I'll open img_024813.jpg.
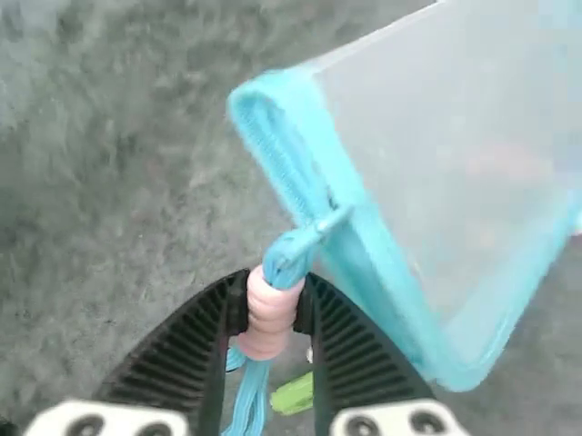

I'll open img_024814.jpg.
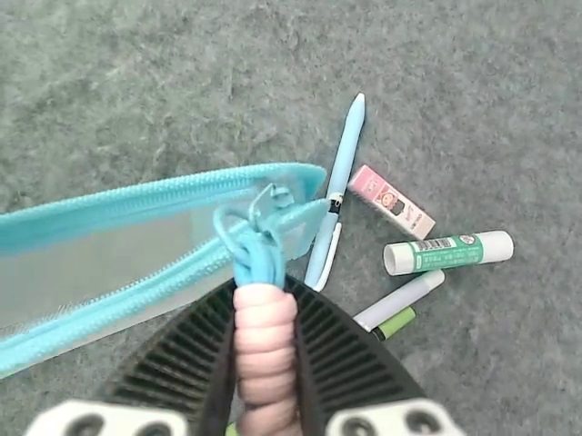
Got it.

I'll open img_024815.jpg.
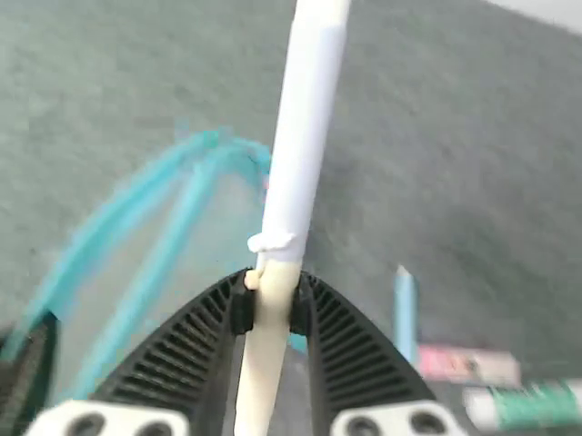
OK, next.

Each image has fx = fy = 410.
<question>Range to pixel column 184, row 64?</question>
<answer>approximately 48.7 cm</answer>
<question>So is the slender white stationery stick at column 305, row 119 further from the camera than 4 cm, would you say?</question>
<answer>yep</answer>
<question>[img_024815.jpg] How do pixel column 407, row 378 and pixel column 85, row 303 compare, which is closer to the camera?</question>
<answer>pixel column 407, row 378</answer>
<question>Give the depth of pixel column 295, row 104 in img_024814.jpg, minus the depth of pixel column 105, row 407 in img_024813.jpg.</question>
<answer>19.2 cm</answer>
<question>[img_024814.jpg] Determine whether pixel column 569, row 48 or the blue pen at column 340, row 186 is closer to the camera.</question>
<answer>the blue pen at column 340, row 186</answer>
